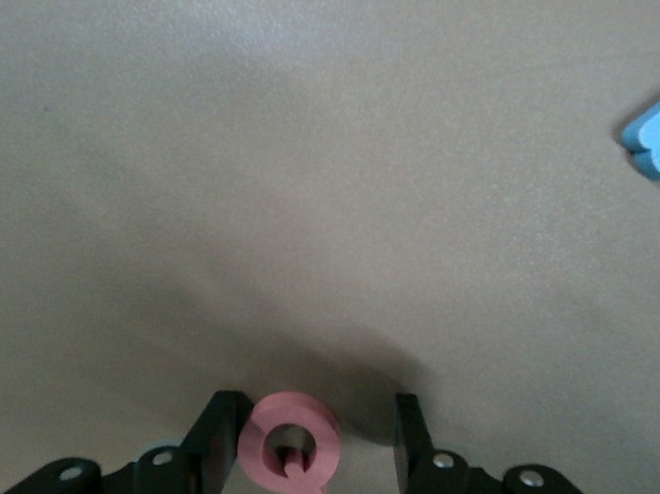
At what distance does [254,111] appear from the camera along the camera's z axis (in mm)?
137

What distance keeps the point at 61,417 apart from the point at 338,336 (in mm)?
94

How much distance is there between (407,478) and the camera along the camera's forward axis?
0.12 metres

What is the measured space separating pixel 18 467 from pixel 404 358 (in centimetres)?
13.2

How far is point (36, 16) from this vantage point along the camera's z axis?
0.13 m

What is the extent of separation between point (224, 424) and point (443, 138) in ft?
0.35

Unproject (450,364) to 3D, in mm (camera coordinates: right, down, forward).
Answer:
(38, 38, 149)

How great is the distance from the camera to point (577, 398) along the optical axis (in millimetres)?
150

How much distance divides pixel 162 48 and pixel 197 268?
0.06 meters

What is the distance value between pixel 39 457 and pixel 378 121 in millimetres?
154

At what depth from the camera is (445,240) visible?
0.466 feet

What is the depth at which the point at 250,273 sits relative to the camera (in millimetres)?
145

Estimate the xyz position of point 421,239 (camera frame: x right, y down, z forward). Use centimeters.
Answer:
(2.8, -0.2, 14.2)

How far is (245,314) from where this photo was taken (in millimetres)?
148

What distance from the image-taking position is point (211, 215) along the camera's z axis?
142 mm

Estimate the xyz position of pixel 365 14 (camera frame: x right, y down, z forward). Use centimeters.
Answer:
(1.0, -6.5, 13.1)

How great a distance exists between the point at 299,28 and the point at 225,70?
0.02 metres

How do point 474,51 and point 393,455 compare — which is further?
point 393,455

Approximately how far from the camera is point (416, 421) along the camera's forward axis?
13.6cm
